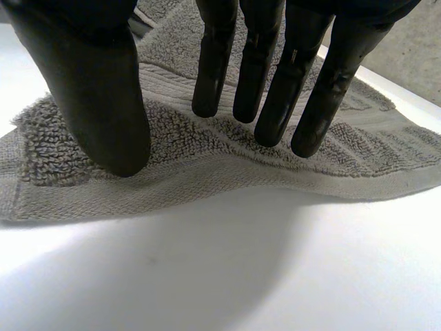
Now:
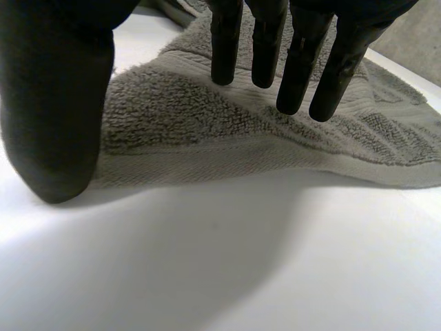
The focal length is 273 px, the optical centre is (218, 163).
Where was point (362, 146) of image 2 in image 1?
[326, 158]
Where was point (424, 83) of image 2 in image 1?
[394, 88]
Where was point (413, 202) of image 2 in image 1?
[379, 215]
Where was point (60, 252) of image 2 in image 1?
out of view
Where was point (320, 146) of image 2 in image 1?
[279, 162]
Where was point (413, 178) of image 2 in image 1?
[379, 190]
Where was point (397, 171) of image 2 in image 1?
[363, 183]
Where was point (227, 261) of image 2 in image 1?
[163, 304]
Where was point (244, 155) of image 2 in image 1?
[194, 178]
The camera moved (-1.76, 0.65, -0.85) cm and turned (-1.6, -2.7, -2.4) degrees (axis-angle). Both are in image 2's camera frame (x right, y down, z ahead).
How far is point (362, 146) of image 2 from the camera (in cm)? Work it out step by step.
Same point in image 1: (326, 158)
Lens distortion: small
Without the rotation = (326, 158) rotated by (1.6, 2.7, 2.4) degrees = (342, 155)
Shift in x = 342 - 362 = -20 px
Pixels from centre = 342 - 218 = 124 px
Depth = (focal length * move right - pixels from centre * move ahead) / shift = (273 * (-1.76) - 124 * (-0.85)) / (-20) = (-480.48 - (-105.4)) / (-20) = -375.08 / (-20) = 18.8 cm
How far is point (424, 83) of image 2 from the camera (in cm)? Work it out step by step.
Same point in image 1: (394, 88)
Lens distortion: small
Without the rotation = (394, 88) rotated by (1.6, 2.7, 2.4) degrees = (418, 85)
Shift in x = 418 - 424 = -6 px, too small to triangulate
Depth: about 51.3 cm
